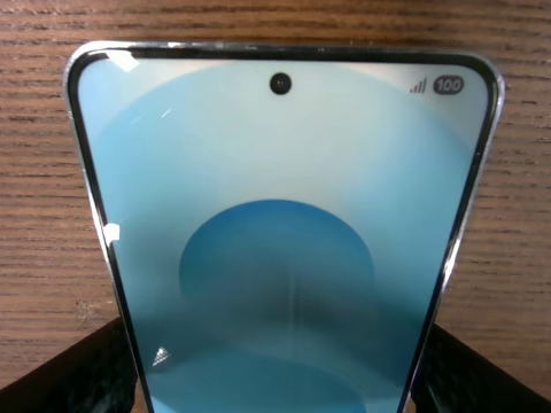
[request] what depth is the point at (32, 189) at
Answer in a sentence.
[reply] Looking through the camera, the point at (32, 189) is about 7.9 cm away.
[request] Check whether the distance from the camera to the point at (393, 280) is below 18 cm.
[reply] Yes
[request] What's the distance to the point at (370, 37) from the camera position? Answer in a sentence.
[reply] The point at (370, 37) has a depth from the camera of 6.5 cm.
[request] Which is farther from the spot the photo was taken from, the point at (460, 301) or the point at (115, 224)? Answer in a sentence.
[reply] Of the point at (460, 301) and the point at (115, 224), the more remote from the camera is the point at (460, 301).
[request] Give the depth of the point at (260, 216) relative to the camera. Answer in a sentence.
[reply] The camera sees the point at (260, 216) at a depth of 6.9 cm.
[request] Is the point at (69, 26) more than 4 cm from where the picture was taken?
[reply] Yes
